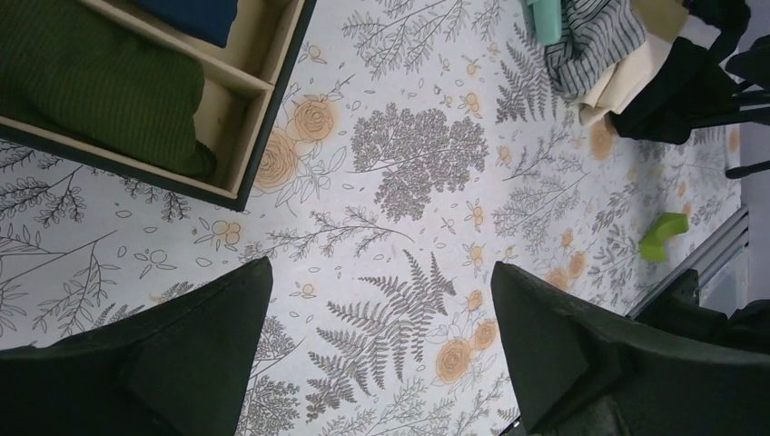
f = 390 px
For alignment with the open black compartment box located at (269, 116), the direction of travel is left.
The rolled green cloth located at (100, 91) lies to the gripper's left.
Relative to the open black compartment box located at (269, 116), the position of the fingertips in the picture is lower.
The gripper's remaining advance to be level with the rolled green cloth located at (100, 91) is 0.057 m.
